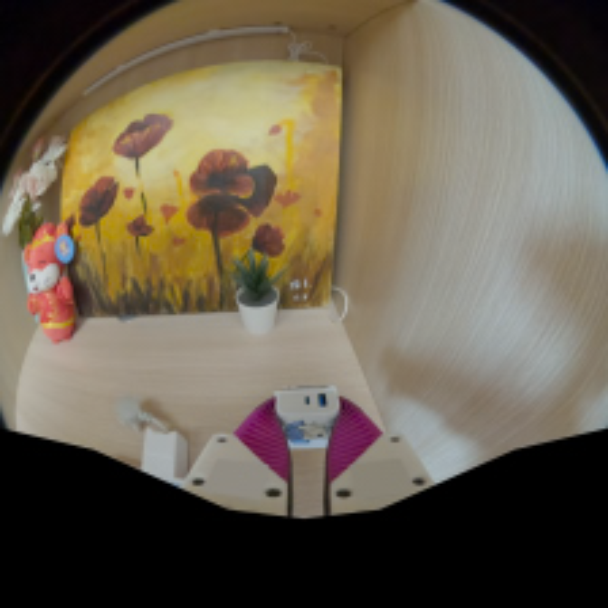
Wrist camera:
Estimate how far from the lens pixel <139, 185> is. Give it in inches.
9.5 in from the camera.
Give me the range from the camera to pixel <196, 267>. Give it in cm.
Around 31.7 cm.
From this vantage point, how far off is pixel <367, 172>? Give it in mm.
It's about 237 mm away.
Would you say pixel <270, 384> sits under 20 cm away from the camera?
no
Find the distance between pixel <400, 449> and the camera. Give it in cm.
Maybe 8.5 cm.
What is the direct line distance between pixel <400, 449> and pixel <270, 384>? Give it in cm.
It comes to 21.0 cm.
